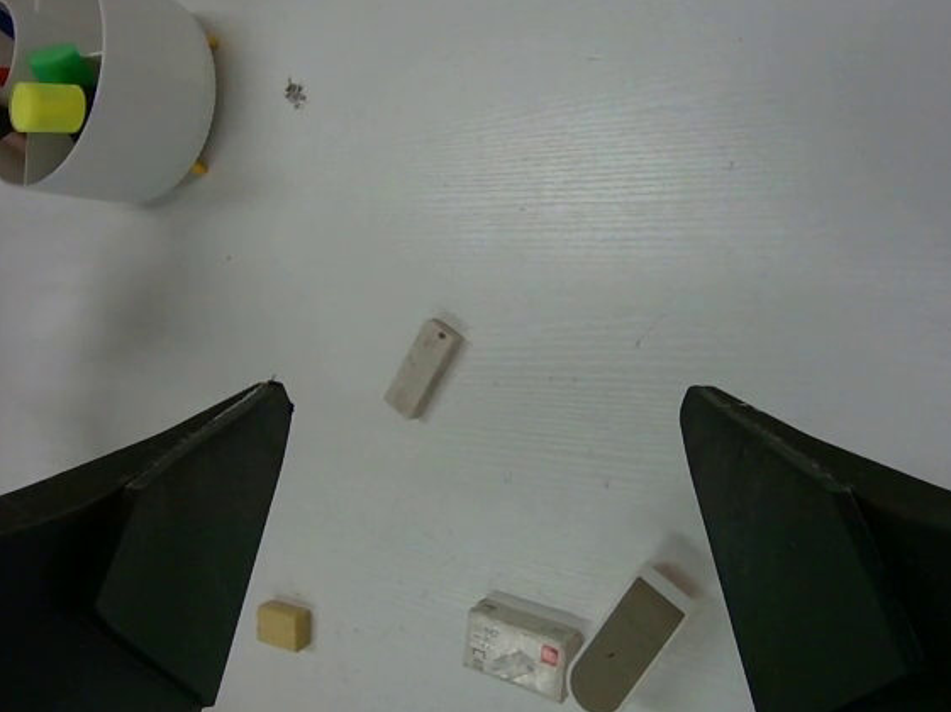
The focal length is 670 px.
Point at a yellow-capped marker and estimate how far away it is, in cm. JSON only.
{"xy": [46, 107], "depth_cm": 35.1}
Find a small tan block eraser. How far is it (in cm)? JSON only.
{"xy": [283, 626], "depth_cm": 39.9}
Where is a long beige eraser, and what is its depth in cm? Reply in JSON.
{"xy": [421, 367], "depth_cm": 35.7}
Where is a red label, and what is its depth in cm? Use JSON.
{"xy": [550, 655], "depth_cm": 31.2}
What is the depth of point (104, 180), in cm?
40.9
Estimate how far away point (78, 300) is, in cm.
53.4
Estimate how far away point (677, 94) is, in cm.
30.6
